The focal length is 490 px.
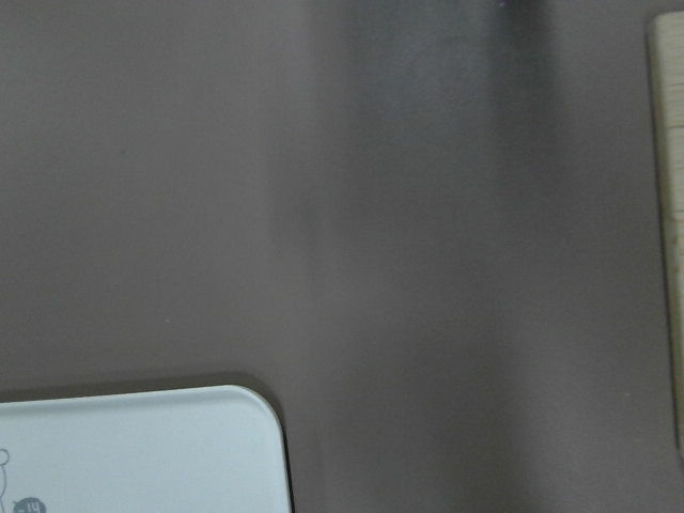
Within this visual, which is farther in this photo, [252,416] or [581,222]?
[252,416]

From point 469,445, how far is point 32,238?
33.3 centimetres

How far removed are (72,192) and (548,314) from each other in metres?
0.33

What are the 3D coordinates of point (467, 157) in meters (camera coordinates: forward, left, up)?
(0.291, -0.073, 0.057)

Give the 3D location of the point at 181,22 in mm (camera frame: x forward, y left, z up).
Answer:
(339, 111, 159)

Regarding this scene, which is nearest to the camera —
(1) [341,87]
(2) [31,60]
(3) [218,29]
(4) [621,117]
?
(4) [621,117]

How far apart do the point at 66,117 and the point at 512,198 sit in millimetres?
314

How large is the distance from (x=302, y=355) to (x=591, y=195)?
0.19 m

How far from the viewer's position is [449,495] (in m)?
0.29

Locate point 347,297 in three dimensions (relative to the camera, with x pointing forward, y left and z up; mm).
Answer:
(305, -3, -26)

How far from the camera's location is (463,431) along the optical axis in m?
0.29

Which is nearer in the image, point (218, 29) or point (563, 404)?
point (563, 404)

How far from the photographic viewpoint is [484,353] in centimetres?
28.5

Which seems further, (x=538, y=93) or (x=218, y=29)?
(x=218, y=29)

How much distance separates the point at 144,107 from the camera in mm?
343

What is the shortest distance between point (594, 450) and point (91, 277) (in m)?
0.34

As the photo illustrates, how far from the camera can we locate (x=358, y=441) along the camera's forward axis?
0.984 feet

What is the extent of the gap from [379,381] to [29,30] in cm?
36.2

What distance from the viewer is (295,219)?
31.4cm

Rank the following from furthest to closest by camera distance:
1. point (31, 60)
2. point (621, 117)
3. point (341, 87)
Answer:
point (31, 60)
point (341, 87)
point (621, 117)

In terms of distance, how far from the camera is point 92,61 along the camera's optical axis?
35.4 cm

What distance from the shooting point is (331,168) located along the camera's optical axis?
0.31 m

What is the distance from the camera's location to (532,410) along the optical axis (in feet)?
0.91
